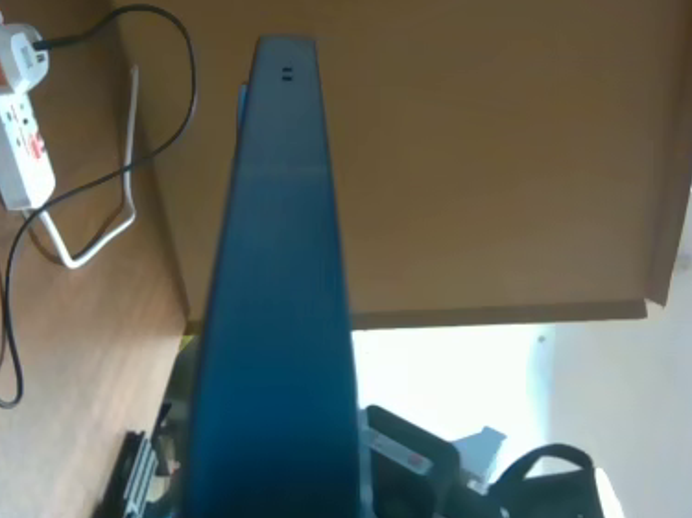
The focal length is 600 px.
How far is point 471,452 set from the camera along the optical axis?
0.237m

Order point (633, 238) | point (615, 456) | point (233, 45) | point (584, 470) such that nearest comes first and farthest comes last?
point (584, 470), point (233, 45), point (633, 238), point (615, 456)

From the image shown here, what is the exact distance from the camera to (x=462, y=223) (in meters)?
0.967

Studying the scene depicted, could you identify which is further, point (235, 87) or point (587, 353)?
point (587, 353)

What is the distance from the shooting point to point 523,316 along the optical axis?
1.047 metres

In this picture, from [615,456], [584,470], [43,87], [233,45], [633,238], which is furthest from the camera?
[615,456]

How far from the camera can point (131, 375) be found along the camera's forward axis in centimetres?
74.6

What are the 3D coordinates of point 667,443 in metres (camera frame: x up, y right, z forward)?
(-0.935, 1.618, 3.177)

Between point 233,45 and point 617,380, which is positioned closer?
point 233,45

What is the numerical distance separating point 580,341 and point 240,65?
2.506m

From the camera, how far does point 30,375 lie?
510 millimetres

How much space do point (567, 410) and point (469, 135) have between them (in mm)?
2566

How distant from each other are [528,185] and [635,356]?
2.354 metres

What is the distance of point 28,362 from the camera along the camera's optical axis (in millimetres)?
509

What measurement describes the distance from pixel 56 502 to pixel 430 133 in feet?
2.204

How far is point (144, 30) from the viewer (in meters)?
0.823

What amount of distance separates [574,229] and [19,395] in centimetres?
81.6

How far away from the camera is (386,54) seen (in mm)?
836

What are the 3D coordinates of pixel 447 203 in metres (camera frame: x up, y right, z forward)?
(0.086, 0.155, 0.950)

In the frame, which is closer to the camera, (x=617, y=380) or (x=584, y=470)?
(x=584, y=470)

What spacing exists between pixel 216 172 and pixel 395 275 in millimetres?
341

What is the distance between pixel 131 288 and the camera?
773 mm

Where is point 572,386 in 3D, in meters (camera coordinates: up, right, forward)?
(-0.622, 1.101, 3.034)
